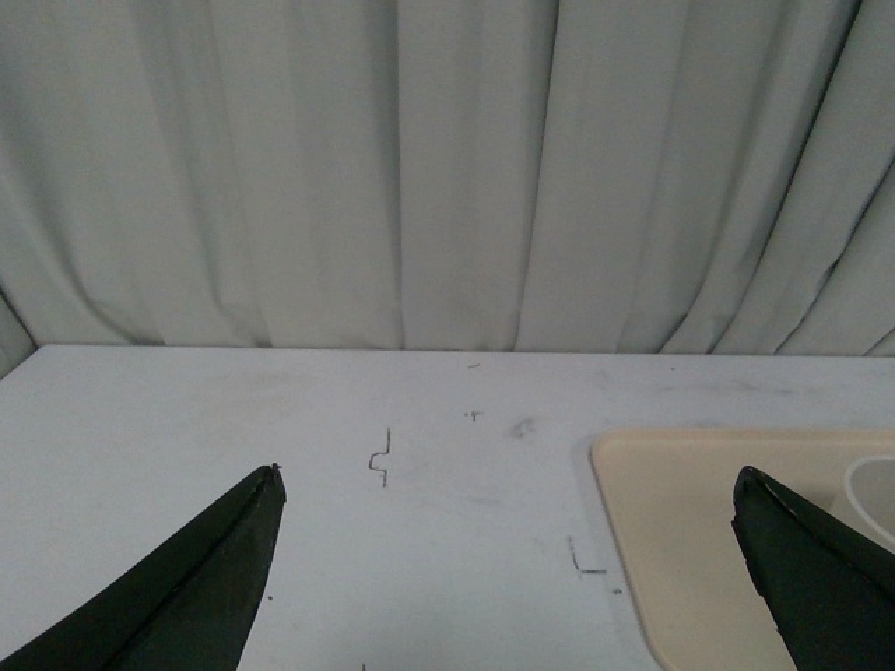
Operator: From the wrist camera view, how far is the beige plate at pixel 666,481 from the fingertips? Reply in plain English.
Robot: The Euclidean distance from the gripper fingertips to the beige plate at pixel 666,481 is 0.399m.
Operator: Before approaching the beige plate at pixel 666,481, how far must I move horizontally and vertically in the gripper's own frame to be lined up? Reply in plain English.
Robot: The in-plane displacement from the gripper axis to the beige plate at pixel 666,481 amounts to 0.170m right and 0.253m down.
